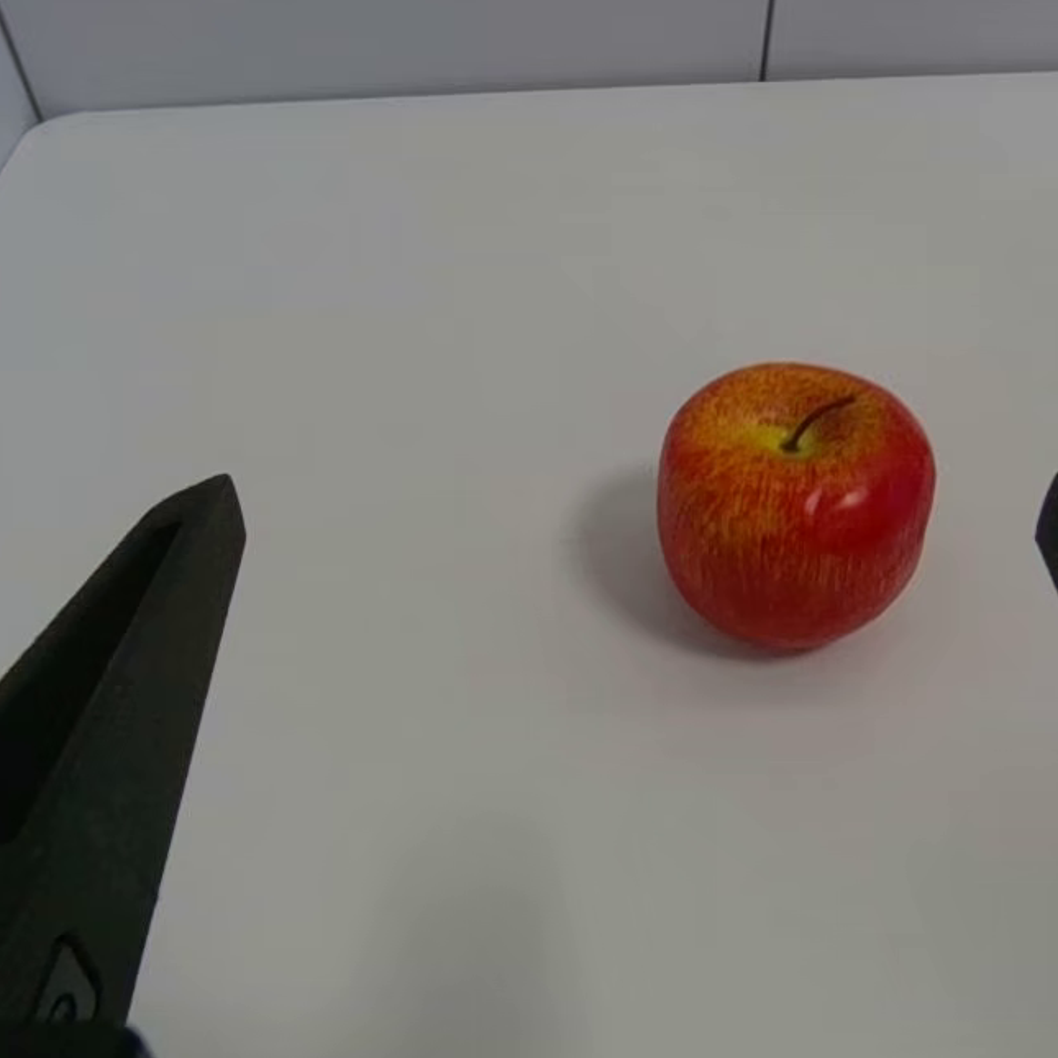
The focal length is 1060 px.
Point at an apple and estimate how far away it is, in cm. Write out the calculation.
Position in the image: (796, 481)
Edge pixels: (768, 648), (815, 367)
Apparent size = √((815 - 768)² + (648 - 367)²) = 285 px
Real size ≈ 8.1 cm
Distance from the camera = focal length · real size / apparent size = 1060 · 8.1 / 285 = 30.1 cm
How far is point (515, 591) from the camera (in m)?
0.34
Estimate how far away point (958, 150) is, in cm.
53.0
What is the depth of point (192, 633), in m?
0.10
